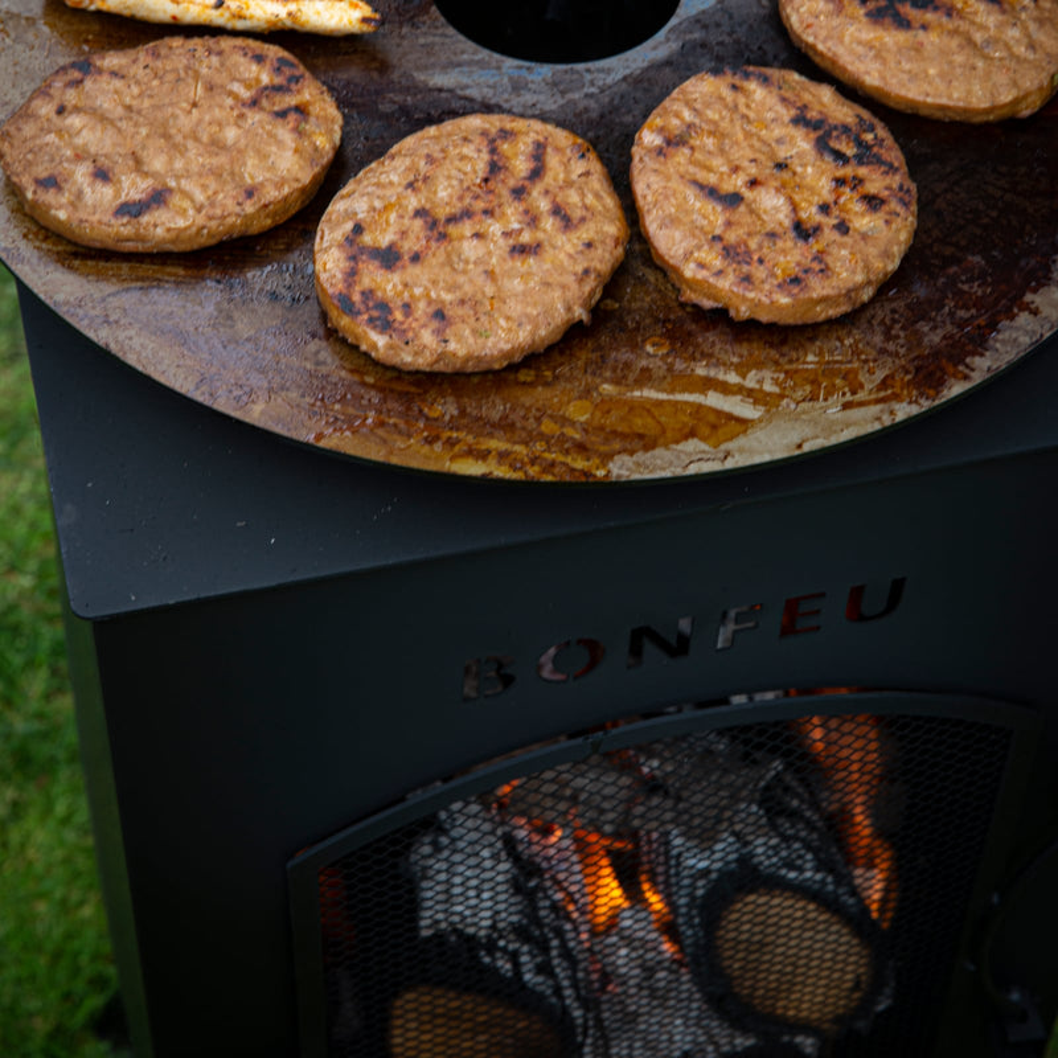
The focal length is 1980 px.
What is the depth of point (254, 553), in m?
0.647
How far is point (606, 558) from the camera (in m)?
0.676
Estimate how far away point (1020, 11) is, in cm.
72.4
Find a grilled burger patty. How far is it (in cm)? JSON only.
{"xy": [468, 244], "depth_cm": 65.7}
